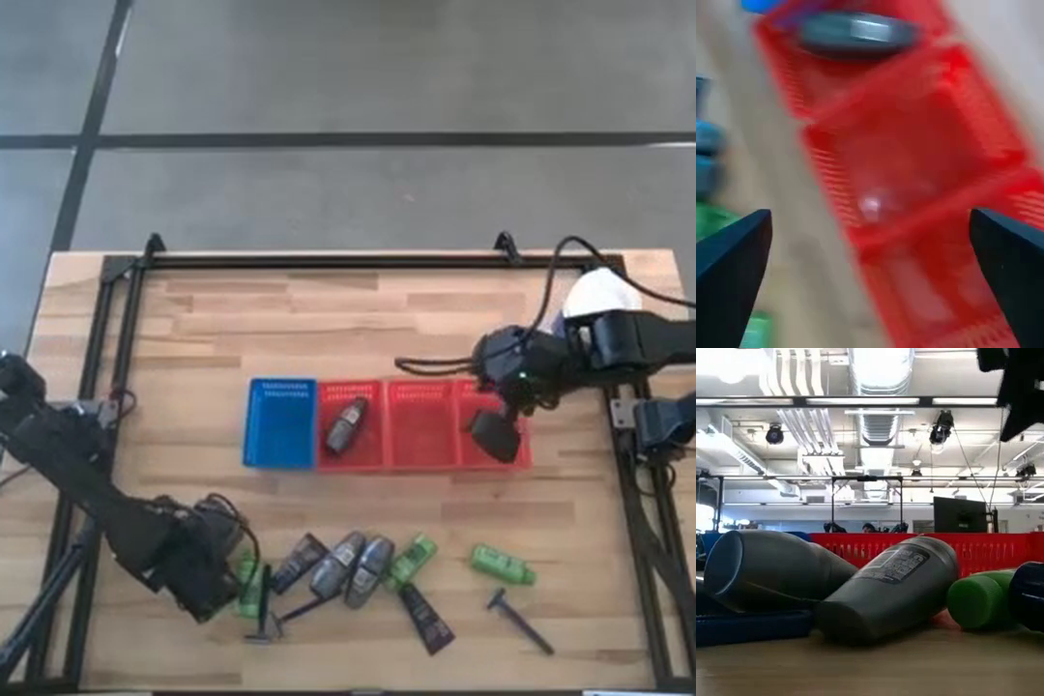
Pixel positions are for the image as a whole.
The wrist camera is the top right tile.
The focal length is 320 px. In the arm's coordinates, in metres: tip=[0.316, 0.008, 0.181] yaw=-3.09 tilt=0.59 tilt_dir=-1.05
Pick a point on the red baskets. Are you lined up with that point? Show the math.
Red baskets: pixel (927, 164)
Spot straight below the gripper: (913, 225)
Gap right in the picture ≈ 0.010 m
Gap up in the picture ≈ 0.056 m
Picture right, in the arm's axes = (cos(yaw), sin(yaw)) = (cos(-3.09), sin(-3.09)) = (-0.999, -0.052)
Picture up, in the arm's axes = (-sin(yaw), cos(yaw)) = (0.052, -0.999)
Move = gap right * picture right + gap up * picture up = 0.010 * (-0.999, -0.052) + 0.056 * (0.052, -0.999) = (-0.007, -0.056) m
Target = tip + move = (0.316, 0.008) + (-0.007, -0.056) = (0.309, -0.048) m
Distance to move = sqrt((-0.007)^2 + (-0.056)^2) = 0.056 m
Lined up (within 0.02 m)? 0.056 >= 0.02, so no
